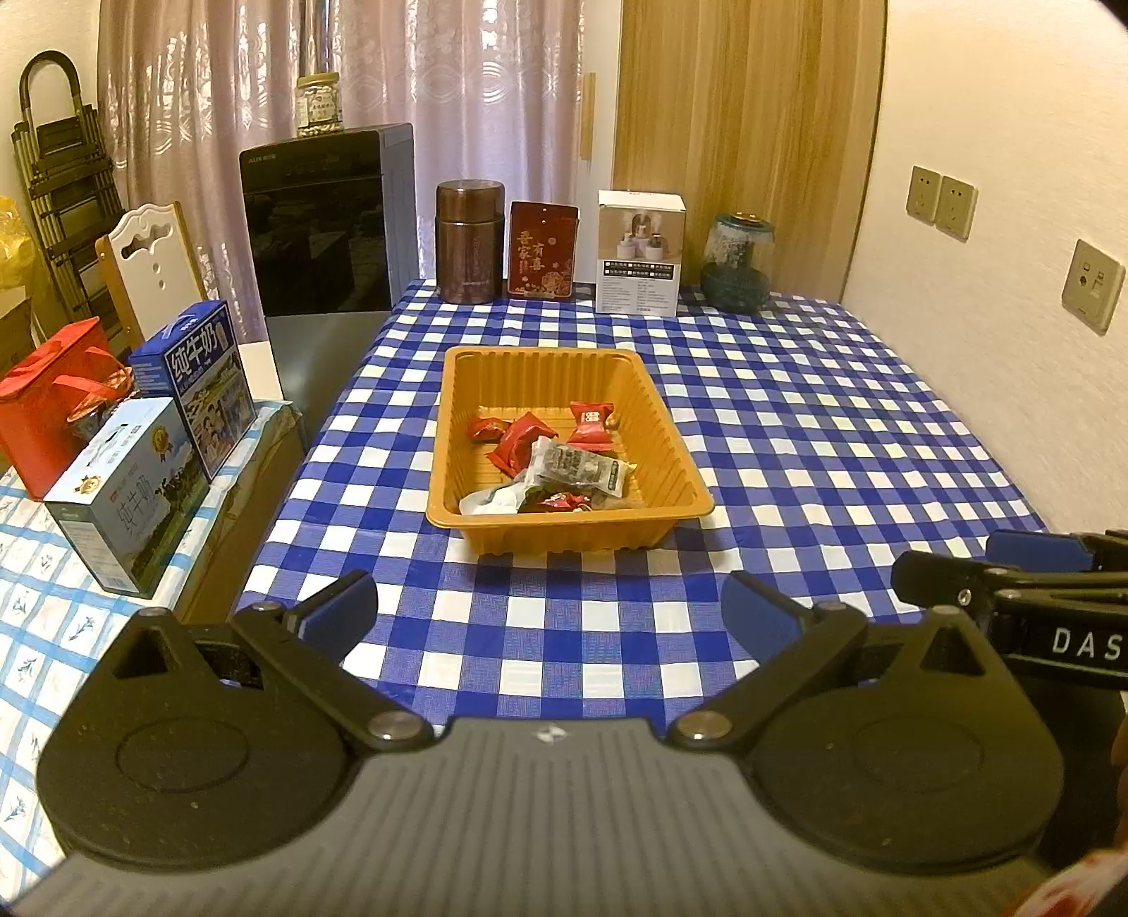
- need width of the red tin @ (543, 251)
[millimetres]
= 105
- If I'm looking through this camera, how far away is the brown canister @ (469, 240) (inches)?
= 31
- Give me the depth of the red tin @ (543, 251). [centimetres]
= 80
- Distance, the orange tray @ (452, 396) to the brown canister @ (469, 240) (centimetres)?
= 40
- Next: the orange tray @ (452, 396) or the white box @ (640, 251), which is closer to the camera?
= orange tray
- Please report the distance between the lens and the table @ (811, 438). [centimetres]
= 57
